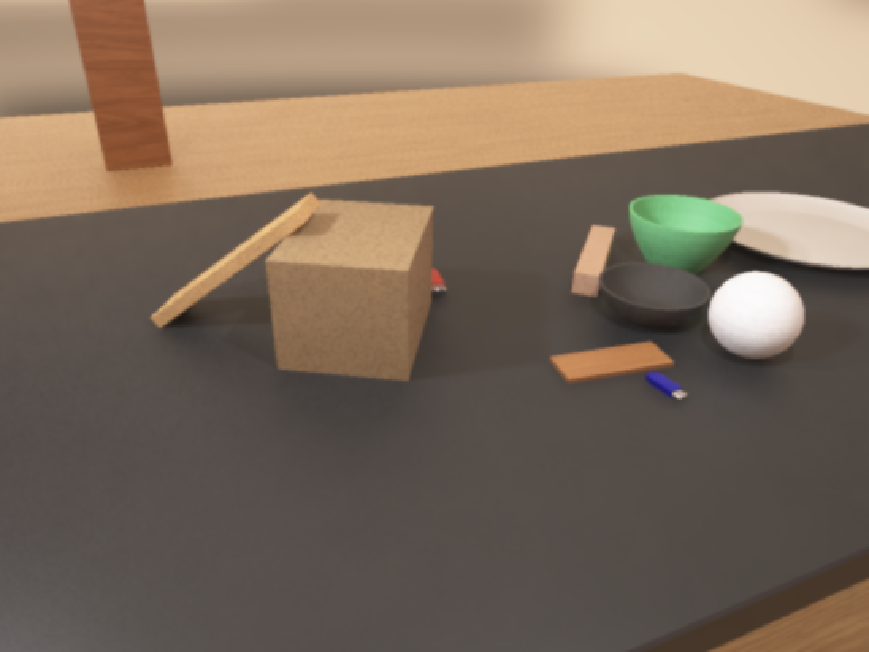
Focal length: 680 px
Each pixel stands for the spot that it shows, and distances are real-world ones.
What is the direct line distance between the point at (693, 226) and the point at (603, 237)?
0.10 m
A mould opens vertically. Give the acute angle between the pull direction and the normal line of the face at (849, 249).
0 degrees
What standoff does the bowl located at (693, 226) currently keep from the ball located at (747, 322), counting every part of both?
0.08 m
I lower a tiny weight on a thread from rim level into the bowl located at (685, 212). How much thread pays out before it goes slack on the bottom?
0.05 m
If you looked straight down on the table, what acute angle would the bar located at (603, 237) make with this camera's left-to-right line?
71 degrees
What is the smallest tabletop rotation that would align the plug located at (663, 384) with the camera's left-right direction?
59 degrees
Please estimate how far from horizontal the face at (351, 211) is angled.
0 degrees
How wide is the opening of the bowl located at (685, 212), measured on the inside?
0.10 m
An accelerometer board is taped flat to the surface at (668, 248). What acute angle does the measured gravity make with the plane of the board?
24 degrees
